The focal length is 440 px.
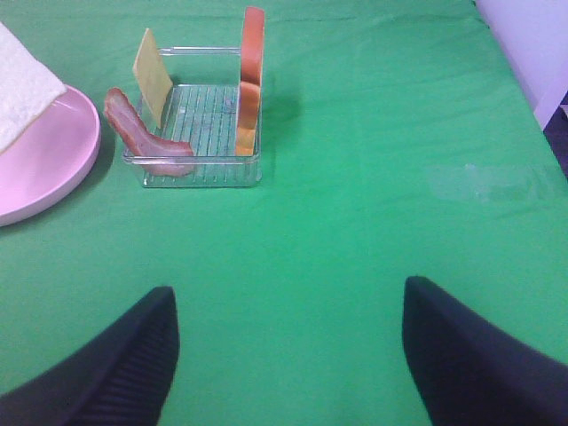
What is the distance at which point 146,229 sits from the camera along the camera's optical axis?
43.1 centimetres

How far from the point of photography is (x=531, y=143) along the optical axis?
51.1 centimetres

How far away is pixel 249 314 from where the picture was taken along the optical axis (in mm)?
376

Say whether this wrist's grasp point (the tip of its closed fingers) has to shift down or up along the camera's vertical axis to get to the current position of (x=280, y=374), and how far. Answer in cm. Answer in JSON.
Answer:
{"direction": "down", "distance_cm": 10.6}

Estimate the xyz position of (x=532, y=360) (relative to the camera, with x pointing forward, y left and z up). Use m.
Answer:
(0.078, -0.043, -0.028)

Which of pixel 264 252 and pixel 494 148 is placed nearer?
pixel 264 252

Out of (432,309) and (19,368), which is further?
(19,368)

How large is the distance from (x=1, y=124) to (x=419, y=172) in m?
0.407

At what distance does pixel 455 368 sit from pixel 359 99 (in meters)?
0.496

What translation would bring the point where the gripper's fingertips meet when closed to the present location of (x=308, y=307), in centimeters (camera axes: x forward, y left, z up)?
(26.0, -2.1, -6.3)

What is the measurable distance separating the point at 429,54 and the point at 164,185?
0.408m

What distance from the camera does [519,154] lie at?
49.9 cm

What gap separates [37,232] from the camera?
0.428 meters

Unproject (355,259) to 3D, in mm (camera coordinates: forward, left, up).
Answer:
(411, -66, -58)

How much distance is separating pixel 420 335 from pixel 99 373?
2.81 inches

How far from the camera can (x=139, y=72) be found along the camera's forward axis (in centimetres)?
47.7

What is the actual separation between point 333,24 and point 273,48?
0.109 meters

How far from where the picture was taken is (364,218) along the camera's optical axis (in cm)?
44.1

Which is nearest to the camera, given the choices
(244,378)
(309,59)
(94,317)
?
(244,378)

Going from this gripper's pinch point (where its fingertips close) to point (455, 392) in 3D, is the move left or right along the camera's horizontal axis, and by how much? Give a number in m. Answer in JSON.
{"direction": "right", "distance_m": 0.035}

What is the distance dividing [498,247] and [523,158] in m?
0.133

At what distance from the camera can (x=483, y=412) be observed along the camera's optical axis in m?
0.079

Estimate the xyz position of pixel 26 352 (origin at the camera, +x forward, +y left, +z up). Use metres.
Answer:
(0.355, 0.204, -0.123)

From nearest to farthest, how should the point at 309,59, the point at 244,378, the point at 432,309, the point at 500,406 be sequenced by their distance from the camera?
the point at 500,406 < the point at 432,309 < the point at 244,378 < the point at 309,59

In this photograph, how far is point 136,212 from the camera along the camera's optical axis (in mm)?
444

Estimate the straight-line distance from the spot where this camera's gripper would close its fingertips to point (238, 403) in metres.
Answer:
0.247

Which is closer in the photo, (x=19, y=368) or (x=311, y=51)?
(x=19, y=368)
